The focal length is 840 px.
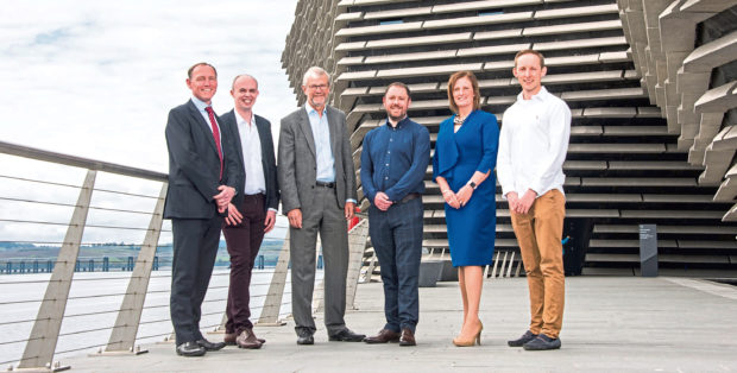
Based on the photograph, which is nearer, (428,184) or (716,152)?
(716,152)

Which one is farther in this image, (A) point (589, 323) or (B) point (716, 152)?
(B) point (716, 152)

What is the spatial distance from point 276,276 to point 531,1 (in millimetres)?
20331

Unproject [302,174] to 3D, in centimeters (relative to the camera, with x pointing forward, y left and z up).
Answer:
(573, 45, 9)

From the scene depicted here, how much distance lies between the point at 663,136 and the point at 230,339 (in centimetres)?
2343

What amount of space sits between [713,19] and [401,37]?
17.6 meters

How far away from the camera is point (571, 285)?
17547mm

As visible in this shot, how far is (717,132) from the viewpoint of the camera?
15516 millimetres

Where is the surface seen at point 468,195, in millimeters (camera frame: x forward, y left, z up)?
(5324, -640, -57)

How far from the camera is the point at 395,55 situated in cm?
2777

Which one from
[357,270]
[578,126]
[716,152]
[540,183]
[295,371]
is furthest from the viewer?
[578,126]

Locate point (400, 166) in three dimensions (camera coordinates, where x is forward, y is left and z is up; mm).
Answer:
(5699, -215, 134)

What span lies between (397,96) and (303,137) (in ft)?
2.32

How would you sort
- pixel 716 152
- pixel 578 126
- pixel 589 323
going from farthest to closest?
pixel 578 126, pixel 716 152, pixel 589 323

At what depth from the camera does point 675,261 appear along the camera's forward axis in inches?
1143

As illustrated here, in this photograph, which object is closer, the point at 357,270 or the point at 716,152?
the point at 357,270

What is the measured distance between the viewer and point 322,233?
5812mm

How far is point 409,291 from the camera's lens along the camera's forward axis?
18.3 ft

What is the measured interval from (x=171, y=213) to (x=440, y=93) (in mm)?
24004

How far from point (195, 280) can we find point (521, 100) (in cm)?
234

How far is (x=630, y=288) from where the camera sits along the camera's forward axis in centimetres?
1552

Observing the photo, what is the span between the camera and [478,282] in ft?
17.6

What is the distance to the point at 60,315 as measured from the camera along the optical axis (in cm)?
435
